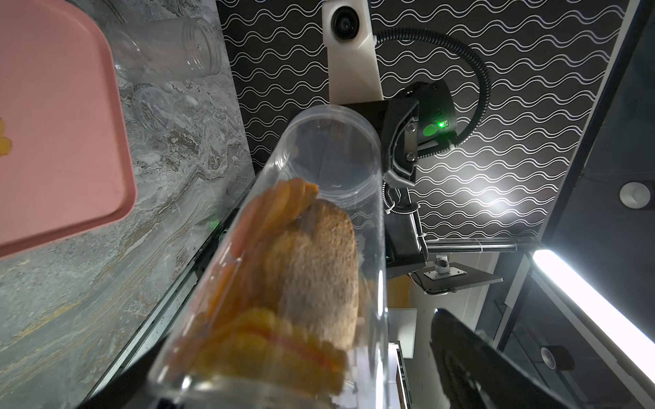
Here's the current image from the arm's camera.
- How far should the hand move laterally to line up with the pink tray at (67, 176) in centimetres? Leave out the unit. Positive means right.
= -26.3
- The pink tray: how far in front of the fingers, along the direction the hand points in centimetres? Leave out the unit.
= 15.6
